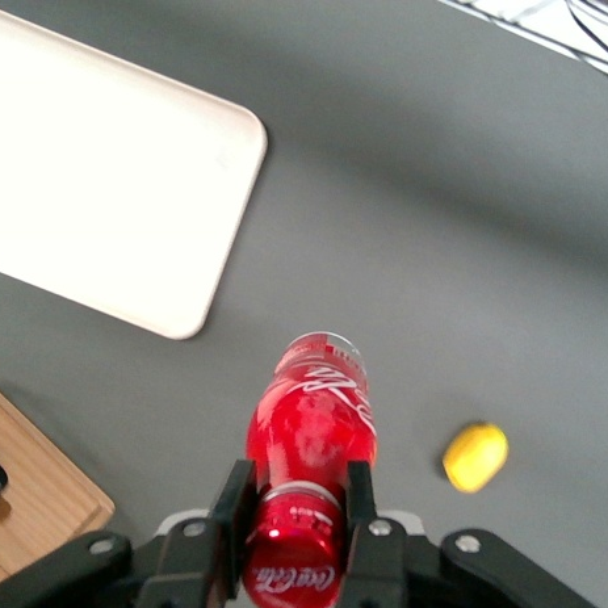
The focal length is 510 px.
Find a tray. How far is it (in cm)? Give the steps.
Location: (71, 163)
Edges: (21, 279), (108, 54)
Size in the image = sqrt((108 - 21)^2 + (279 - 54)^2) = 241 px
Real size: about 27.1 cm
Distance from the camera = focal length * real size / size in the image = 510 * 27.1 / 241 = 57.3 cm
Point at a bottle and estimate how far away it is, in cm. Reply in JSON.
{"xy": [309, 435], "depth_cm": 16.7}
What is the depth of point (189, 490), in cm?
62.2
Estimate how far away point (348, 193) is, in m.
0.562
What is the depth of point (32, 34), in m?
0.540
